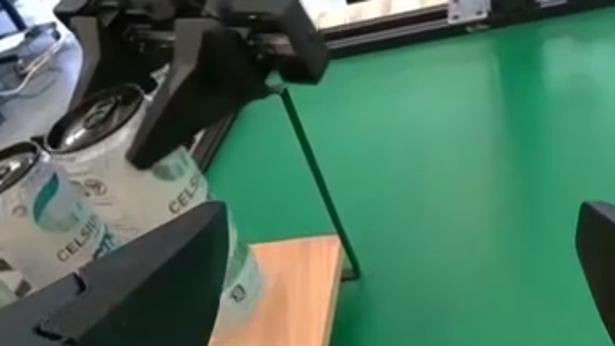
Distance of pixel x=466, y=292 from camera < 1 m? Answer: Yes.
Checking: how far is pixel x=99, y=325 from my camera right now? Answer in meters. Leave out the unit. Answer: 0.066
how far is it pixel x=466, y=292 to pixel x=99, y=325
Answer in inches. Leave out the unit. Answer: 15.4
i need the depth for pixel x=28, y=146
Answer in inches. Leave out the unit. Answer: 14.5
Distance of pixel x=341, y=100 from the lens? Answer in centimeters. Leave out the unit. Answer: 71.3
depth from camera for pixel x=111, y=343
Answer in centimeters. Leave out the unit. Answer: 6.9
